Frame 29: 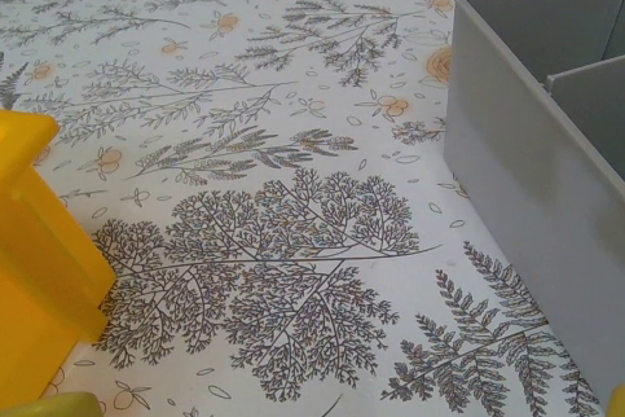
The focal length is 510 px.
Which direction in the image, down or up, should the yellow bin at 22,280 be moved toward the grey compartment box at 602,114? up
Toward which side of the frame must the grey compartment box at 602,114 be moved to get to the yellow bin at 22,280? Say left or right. left
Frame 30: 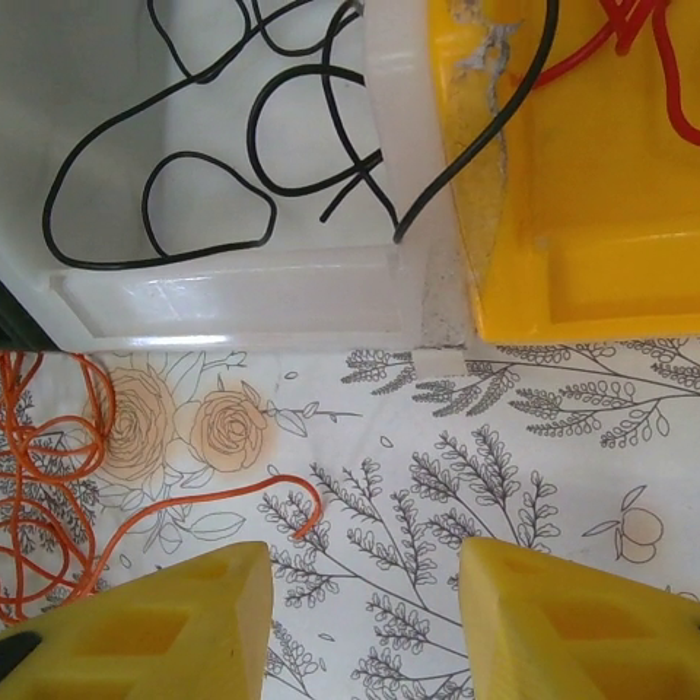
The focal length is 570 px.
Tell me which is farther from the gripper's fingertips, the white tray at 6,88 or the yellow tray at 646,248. the white tray
